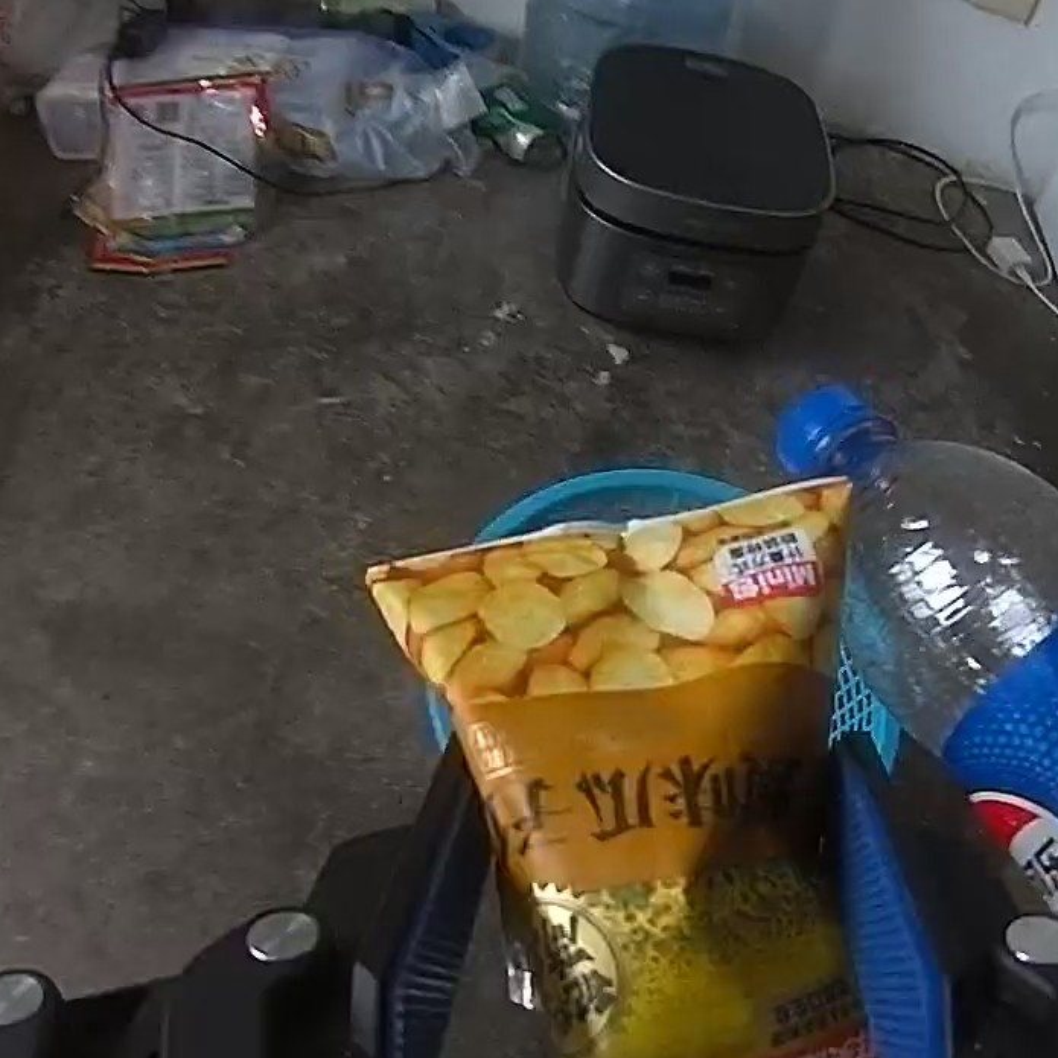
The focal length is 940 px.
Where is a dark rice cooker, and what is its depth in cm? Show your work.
Location: (701, 169)
Endpoints: (571, 163), (818, 230)
Size in the image = sqrt((818 - 571)^2 + (230 - 163)^2) = 256 px
Physical size: about 22.4 cm
Depth = focal length * physical size / size in the image = 940 * 22.4 / 256 = 82.2 cm
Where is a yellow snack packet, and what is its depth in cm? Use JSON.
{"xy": [632, 684], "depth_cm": 11.1}
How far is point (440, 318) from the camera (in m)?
0.872
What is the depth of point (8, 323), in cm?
76.2
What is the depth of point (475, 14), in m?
1.164
